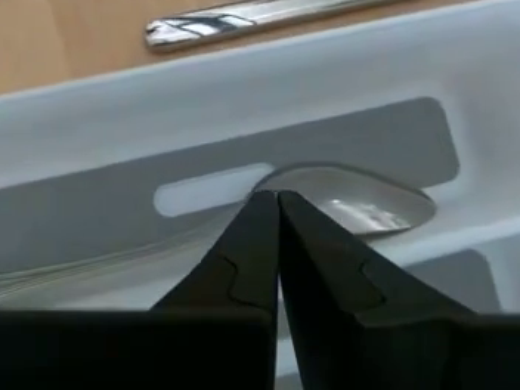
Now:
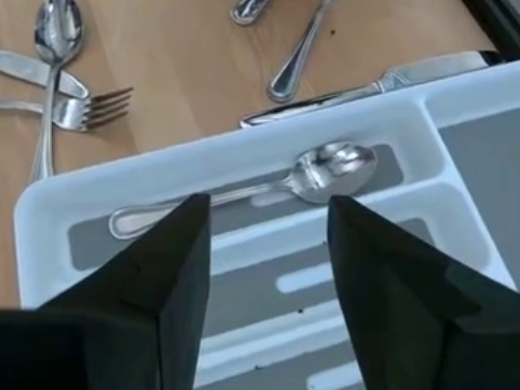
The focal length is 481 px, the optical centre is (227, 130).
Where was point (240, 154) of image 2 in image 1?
[132, 112]
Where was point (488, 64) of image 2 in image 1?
out of view
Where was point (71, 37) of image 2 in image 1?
out of view
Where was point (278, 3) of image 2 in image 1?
out of view
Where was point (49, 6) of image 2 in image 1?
out of view
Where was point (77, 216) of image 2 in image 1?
out of view
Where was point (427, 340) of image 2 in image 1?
on the gripper
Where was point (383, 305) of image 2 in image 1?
on the gripper
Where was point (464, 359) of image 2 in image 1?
on the gripper
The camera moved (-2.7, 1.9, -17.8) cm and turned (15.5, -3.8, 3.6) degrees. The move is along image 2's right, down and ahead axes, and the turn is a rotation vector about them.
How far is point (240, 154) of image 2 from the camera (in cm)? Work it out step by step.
Same point in image 1: (132, 112)
Lens distortion: small
Corrected for the turn = (132, 112) rotated by (-15.5, 3.8, -3.6) degrees = (166, 249)
Shift in y = 249 - 154 = 95 px
Pixels from centre = 249 - 130 = 119 px
Depth = (focal length * move down - pixels from centre * move ahead) / shift = (481 * 1.9 - 119 * (-17.8)) / 95 = (913.9 - (-2118.2)) / 95 = 3032.1 / 95 = 31.9 cm
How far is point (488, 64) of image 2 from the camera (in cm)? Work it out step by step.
Same point in image 1: out of view, so can't triangulate
Depth ≈ 38.0 cm
